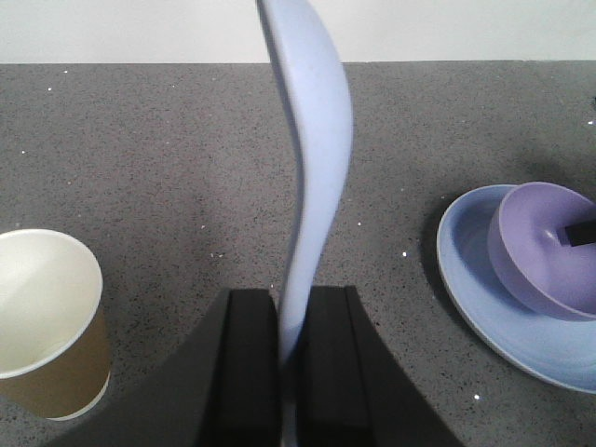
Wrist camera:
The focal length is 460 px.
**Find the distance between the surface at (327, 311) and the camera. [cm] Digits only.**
10.0

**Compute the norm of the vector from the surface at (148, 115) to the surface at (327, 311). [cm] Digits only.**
49.5

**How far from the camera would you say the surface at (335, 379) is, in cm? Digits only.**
8.0

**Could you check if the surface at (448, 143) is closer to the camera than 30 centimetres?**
No.

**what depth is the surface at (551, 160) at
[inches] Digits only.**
23.4

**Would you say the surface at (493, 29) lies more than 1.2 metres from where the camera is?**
No.

